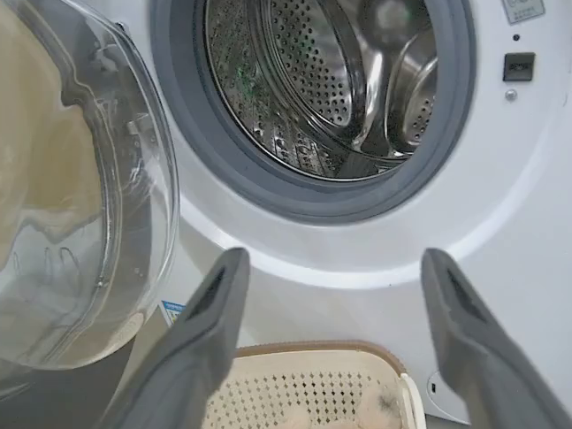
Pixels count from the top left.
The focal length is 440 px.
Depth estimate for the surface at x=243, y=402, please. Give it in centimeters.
The depth is 59 cm.

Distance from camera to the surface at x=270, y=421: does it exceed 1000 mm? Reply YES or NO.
NO

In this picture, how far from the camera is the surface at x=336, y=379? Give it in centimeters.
About 56 cm from the camera.

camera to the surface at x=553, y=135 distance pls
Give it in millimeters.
The camera is 331 mm from the surface at x=553, y=135.

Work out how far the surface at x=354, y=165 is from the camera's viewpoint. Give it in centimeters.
It's roughly 77 cm from the lens.

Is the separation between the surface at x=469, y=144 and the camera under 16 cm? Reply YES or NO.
NO

